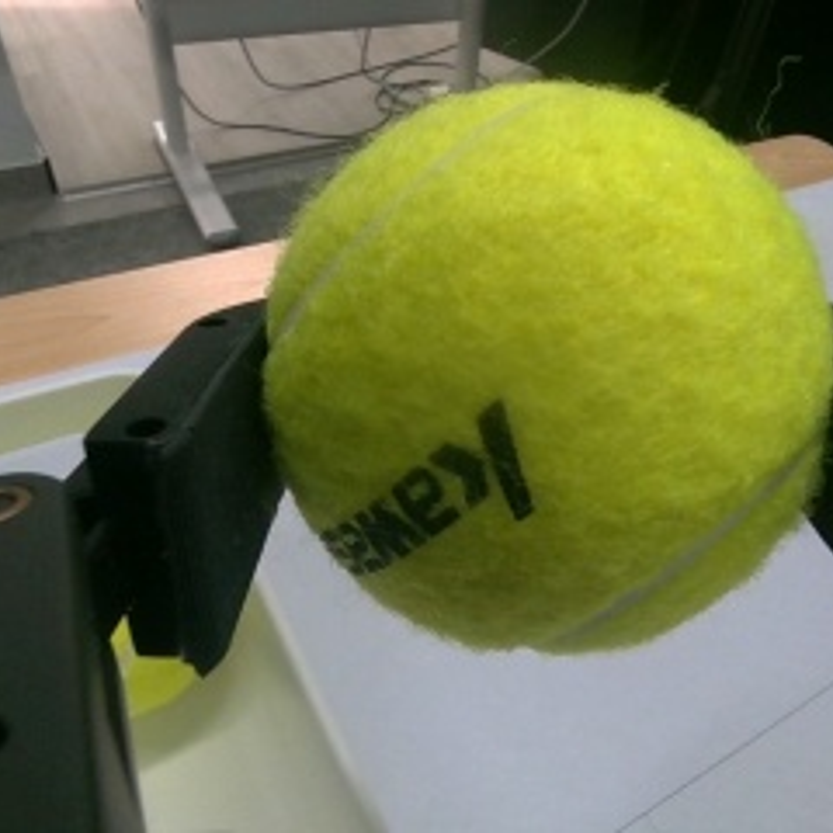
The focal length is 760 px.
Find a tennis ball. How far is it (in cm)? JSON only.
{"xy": [550, 314], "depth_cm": 7.4}
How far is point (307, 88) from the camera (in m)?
2.16
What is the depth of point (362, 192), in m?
0.08
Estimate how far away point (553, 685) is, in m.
0.29
